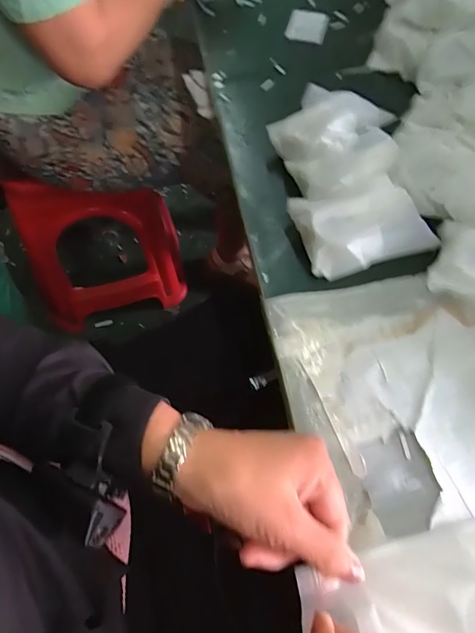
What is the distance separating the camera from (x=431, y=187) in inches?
16.50

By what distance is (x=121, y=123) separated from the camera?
713 millimetres

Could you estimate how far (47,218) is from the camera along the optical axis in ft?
2.84

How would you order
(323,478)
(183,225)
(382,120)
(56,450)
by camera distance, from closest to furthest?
(323,478) → (56,450) → (382,120) → (183,225)

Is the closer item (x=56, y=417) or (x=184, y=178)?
(x=56, y=417)

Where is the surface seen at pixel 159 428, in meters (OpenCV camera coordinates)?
(-0.047, 0.068, 0.267)

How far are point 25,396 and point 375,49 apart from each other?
57.5 centimetres

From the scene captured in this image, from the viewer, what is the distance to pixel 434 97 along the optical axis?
1.572ft

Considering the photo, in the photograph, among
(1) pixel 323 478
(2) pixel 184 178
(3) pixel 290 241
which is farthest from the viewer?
(2) pixel 184 178

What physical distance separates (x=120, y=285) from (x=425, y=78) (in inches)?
31.53

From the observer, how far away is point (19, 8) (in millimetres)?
466

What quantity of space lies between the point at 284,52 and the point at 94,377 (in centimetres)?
51.0

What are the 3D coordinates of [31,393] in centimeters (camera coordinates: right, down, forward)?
(-13.2, 4.9, 28.2)

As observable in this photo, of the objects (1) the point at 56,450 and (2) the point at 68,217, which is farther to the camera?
(2) the point at 68,217

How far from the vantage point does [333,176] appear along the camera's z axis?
423 mm

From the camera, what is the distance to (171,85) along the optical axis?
2.592 feet

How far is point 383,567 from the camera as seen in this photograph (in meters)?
0.28

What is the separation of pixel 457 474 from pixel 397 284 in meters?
0.17

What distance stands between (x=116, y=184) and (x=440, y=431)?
652mm

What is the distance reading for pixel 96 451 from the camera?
0.27 m

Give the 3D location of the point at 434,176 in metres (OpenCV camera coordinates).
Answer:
(0.188, -0.134, 0.420)

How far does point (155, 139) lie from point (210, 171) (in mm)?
110
